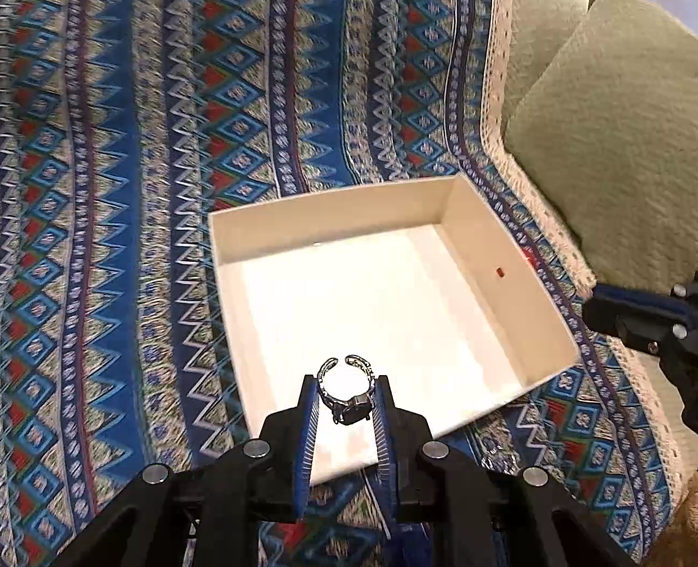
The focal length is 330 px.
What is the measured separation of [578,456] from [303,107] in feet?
1.317

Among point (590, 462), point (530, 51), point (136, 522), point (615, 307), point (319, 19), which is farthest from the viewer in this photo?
point (530, 51)

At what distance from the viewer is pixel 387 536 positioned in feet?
0.510

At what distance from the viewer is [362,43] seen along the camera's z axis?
0.280 meters

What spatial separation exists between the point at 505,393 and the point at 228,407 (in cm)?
19.3

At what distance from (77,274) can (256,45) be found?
0.866 ft

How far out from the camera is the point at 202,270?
0.786ft

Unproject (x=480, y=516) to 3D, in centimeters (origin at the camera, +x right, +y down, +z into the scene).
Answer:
(2.8, 4.8, 5.3)

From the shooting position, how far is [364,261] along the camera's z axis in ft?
0.863

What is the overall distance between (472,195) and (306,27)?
227mm

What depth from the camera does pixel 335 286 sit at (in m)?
0.247

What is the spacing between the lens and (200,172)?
28.4 cm

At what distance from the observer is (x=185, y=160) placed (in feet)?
0.909

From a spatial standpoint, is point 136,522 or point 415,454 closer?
point 136,522

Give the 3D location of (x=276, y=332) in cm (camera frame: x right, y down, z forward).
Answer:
(-4.9, 3.3, 22.0)

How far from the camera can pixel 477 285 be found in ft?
0.861

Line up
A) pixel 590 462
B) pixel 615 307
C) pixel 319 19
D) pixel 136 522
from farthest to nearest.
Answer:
pixel 319 19 → pixel 590 462 → pixel 615 307 → pixel 136 522

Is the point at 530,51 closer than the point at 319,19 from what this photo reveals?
No

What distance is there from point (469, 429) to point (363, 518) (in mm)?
91

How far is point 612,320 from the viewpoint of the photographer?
110mm

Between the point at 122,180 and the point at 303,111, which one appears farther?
the point at 303,111

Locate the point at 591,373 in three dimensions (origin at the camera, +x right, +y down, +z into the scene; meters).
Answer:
(0.216, 0.076, 0.231)

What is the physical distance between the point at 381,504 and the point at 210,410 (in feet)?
0.396
